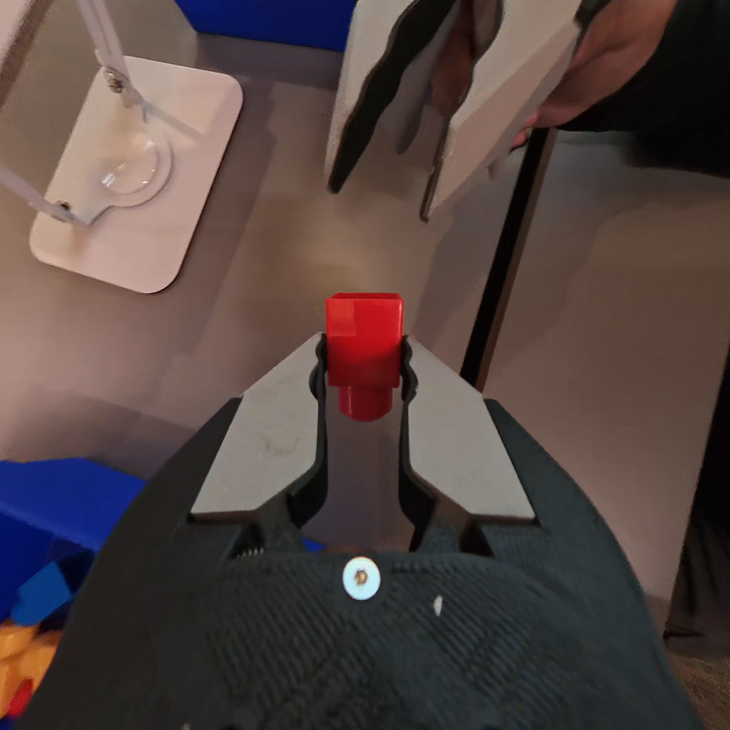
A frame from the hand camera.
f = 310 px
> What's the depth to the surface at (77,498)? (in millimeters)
199 millimeters.
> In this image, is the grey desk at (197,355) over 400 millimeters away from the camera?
No.
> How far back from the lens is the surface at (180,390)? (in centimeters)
27.3 centimeters.
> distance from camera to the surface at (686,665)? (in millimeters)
841 millimeters.
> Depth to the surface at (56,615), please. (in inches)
10.3 inches.
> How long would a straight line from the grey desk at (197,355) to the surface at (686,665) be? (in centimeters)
144.4 centimeters.
